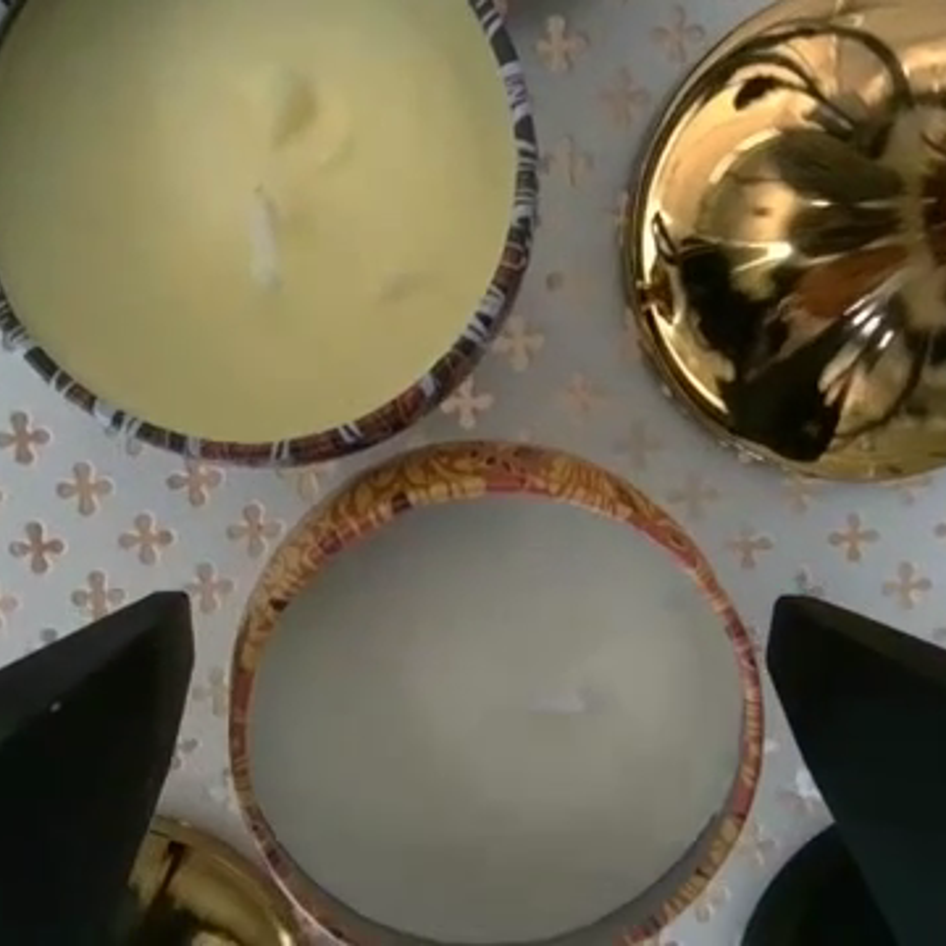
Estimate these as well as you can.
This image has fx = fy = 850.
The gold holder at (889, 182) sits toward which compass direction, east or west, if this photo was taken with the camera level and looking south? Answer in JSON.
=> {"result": "west"}
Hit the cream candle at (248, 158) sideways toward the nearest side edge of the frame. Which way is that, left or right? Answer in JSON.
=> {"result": "left"}
